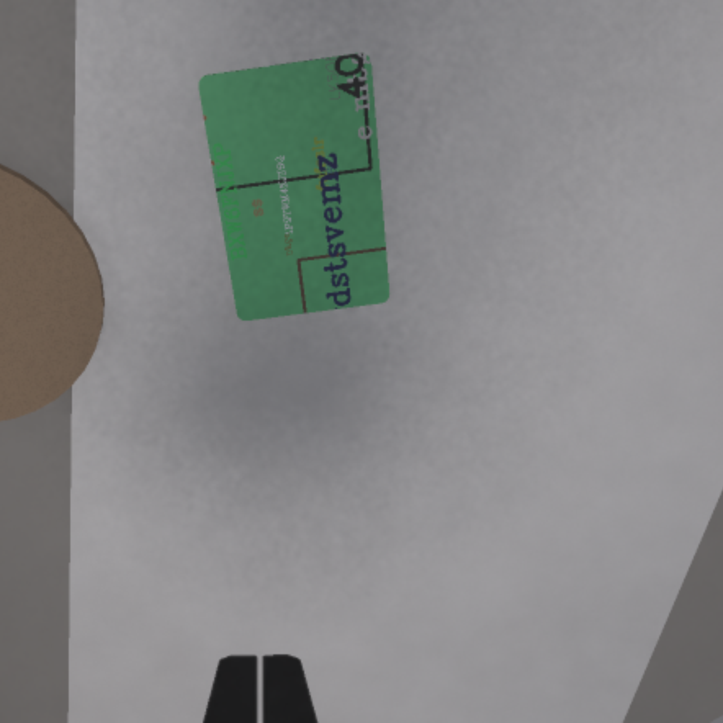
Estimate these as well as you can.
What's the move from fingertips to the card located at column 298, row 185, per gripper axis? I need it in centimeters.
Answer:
Right 1.3 cm, up 2.3 cm, forward 18.4 cm.
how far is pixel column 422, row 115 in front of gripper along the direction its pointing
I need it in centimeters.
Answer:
About 18.5 cm.
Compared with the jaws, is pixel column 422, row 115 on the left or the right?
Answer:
Right.
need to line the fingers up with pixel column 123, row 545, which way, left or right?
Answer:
Left.
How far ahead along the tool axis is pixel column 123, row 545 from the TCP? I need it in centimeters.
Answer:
About 18.8 cm.
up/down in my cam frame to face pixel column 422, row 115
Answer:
Up.
